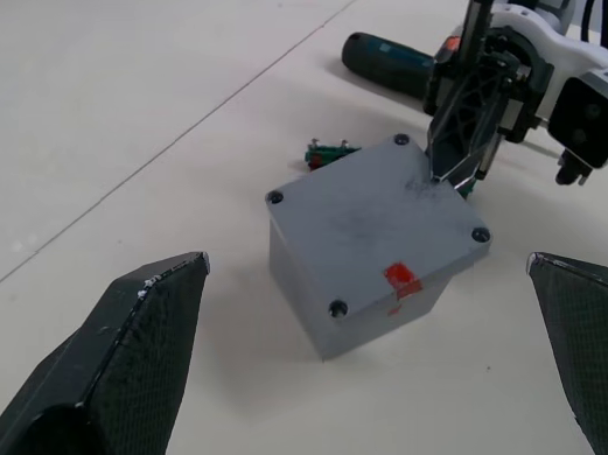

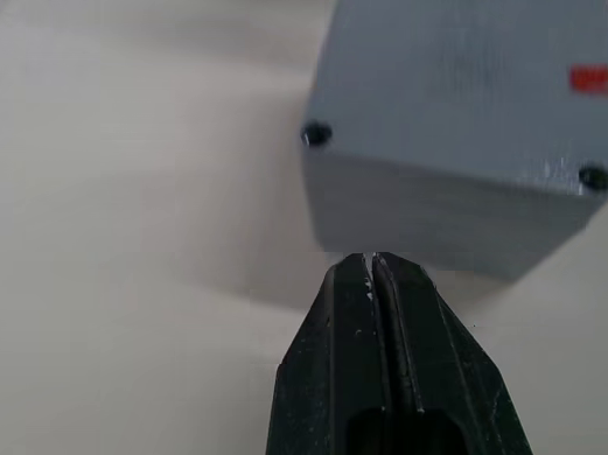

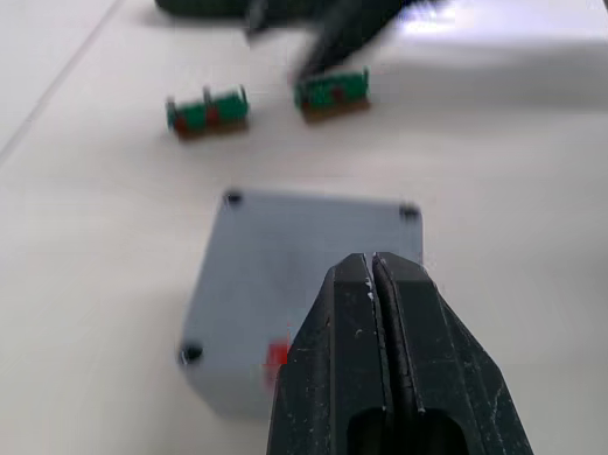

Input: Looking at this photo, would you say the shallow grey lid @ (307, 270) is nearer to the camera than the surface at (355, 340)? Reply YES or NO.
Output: NO
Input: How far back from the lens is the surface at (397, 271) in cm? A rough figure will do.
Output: ~8 cm
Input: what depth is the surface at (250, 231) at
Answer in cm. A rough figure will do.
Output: ~18 cm
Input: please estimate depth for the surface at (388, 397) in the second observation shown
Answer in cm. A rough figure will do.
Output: ~6 cm
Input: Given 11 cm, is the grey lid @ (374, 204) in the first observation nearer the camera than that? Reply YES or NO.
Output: NO
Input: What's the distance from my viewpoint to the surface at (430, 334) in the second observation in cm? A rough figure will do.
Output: ~6 cm
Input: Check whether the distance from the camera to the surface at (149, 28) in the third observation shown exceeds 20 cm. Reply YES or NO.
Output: YES
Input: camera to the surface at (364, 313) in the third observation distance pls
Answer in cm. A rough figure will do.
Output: ~7 cm
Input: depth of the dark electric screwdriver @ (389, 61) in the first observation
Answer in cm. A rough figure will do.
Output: ~40 cm
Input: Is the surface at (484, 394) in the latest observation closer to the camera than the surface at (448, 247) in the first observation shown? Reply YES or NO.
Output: YES
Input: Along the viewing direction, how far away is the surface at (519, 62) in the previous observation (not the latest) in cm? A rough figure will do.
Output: ~12 cm
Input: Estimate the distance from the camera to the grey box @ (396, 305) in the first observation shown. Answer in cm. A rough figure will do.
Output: ~20 cm
